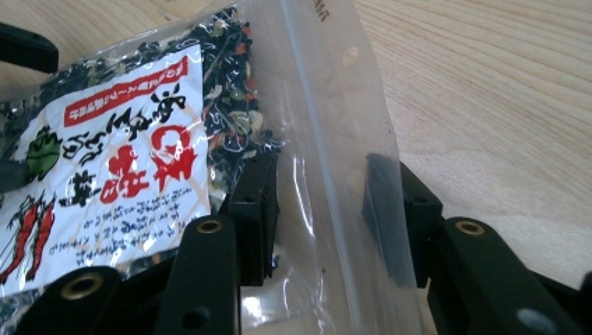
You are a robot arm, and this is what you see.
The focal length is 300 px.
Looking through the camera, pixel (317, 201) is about 10.4 cm away.
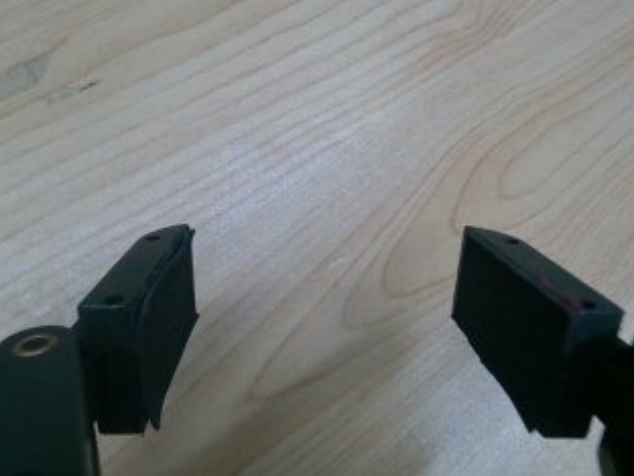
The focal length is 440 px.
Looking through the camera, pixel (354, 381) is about 11.5 cm away.
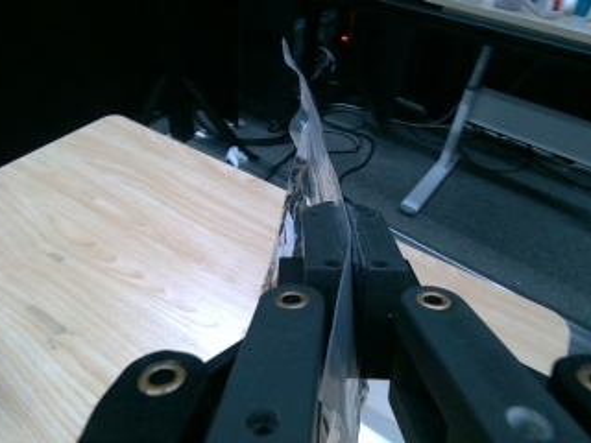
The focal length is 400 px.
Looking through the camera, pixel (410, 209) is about 146.5 cm away.
